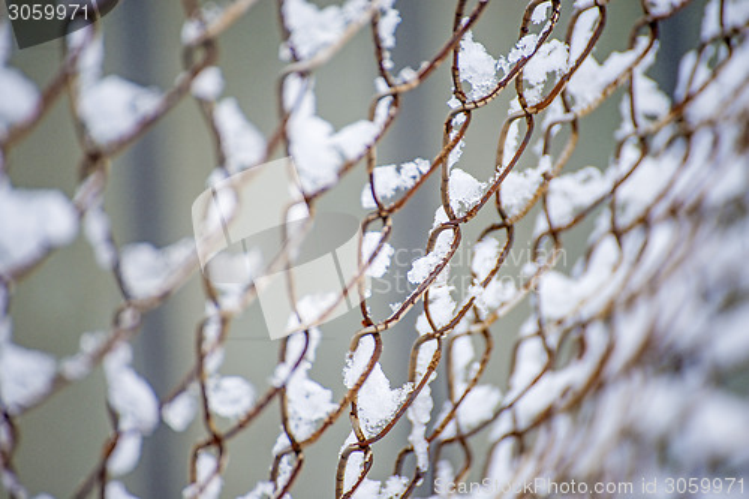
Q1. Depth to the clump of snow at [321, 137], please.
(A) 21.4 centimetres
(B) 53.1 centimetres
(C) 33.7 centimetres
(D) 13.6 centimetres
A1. C

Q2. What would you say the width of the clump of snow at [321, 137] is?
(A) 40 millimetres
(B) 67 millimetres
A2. A

